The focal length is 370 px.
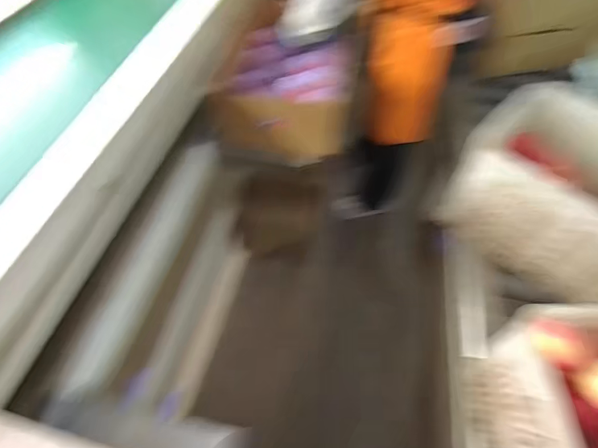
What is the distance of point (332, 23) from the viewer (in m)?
1.00

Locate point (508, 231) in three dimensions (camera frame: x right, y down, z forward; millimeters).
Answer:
(496, 19, 866)

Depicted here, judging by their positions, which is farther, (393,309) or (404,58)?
(393,309)

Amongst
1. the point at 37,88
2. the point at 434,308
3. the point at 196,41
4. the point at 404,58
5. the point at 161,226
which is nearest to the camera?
the point at 196,41

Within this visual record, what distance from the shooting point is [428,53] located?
95.6cm

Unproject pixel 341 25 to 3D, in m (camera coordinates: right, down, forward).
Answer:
(0.116, -0.547, 1.013)

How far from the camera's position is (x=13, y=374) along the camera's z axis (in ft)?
1.68

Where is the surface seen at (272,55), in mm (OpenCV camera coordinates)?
(-75, -479, 1045)

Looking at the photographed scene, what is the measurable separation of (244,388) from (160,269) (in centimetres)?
37.8

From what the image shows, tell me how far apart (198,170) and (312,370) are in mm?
639

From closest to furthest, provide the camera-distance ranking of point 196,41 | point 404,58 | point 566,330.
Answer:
1. point 566,330
2. point 196,41
3. point 404,58

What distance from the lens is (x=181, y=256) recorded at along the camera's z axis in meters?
1.15

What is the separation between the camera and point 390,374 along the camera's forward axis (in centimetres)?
123.5

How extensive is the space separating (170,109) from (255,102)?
0.853 feet

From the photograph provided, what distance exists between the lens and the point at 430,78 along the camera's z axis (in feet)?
3.28

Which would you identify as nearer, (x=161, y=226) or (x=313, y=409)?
(x=161, y=226)

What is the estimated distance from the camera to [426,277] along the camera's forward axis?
140.0 centimetres

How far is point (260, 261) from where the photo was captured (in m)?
1.31

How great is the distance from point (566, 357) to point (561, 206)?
0.35m

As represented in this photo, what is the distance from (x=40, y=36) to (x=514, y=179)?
4.244 ft

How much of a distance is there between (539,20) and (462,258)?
47.65 inches

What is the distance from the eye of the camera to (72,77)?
3.896 ft
